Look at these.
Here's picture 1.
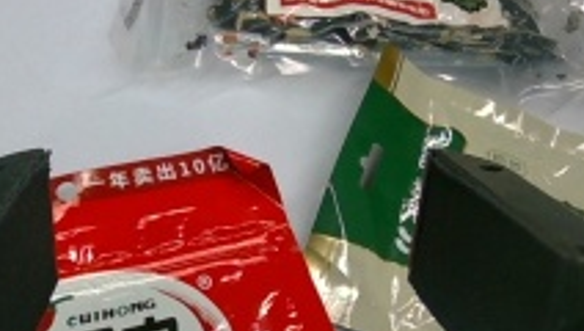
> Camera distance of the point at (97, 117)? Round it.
Approx. 10 inches.
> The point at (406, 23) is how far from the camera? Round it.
Approx. 12 inches.
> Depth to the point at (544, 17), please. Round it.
Approx. 13 inches.
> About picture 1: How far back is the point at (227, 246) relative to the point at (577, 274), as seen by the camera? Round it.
Approx. 5 inches.
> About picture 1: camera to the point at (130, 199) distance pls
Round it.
Approx. 9 inches.
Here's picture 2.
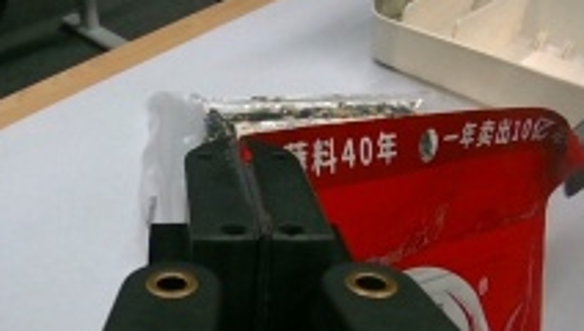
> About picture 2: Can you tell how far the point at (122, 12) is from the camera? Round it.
Approx. 87 inches.
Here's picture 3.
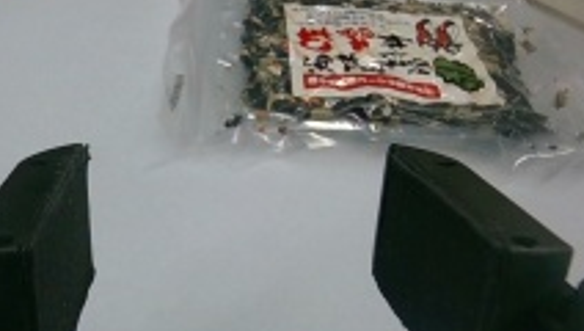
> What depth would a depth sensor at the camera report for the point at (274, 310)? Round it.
Approx. 10 inches.
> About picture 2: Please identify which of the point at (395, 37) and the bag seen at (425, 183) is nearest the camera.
The bag seen at (425, 183).
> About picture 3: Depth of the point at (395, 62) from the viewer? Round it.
Approx. 15 inches.
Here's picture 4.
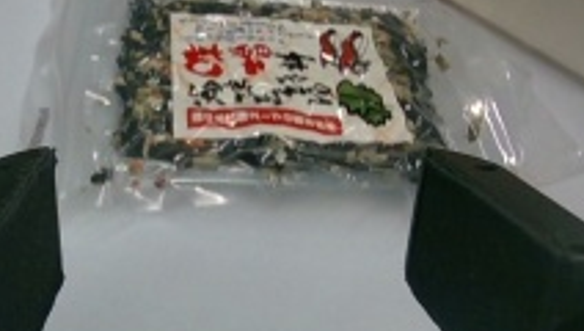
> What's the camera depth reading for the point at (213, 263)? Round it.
Approx. 10 inches.
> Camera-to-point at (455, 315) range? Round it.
Approx. 4 inches.
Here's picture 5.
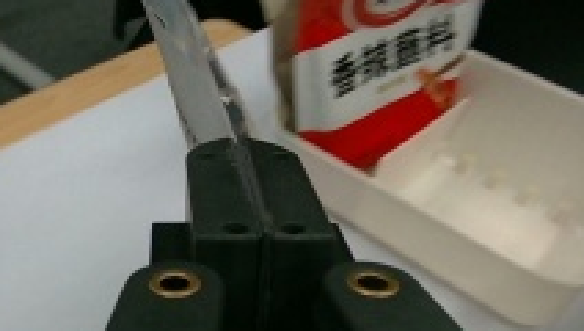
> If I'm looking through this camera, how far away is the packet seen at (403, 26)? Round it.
Approx. 17 inches.
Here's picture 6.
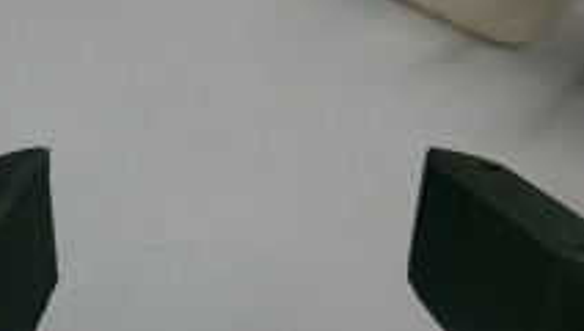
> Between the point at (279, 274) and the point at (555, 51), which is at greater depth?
The point at (555, 51).
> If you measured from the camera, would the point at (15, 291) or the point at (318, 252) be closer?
The point at (15, 291).
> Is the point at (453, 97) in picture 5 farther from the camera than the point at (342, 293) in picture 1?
Yes.
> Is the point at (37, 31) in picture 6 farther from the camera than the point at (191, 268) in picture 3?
Yes.
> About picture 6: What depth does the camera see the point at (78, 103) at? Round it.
Approx. 11 inches.
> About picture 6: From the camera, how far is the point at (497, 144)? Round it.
Approx. 13 inches.
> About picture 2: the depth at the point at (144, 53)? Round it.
Approx. 24 inches.
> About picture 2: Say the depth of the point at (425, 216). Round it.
Approx. 7 inches.
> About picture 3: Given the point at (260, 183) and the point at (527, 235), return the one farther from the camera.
The point at (260, 183).
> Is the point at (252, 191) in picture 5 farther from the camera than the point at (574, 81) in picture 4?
No.
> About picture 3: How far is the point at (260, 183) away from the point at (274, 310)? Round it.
Approx. 3 inches.
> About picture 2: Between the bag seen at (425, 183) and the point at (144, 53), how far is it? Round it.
Approx. 20 inches.
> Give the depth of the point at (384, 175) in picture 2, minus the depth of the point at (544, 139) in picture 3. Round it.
-8 inches.
